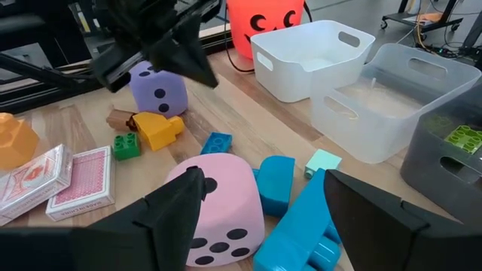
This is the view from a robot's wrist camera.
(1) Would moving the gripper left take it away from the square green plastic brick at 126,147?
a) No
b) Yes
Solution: a
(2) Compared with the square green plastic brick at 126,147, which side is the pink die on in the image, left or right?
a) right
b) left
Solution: a
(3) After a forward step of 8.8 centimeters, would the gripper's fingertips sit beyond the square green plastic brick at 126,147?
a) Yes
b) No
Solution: b
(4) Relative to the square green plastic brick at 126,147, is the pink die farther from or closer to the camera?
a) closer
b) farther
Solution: a
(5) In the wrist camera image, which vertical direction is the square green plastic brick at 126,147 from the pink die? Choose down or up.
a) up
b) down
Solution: a
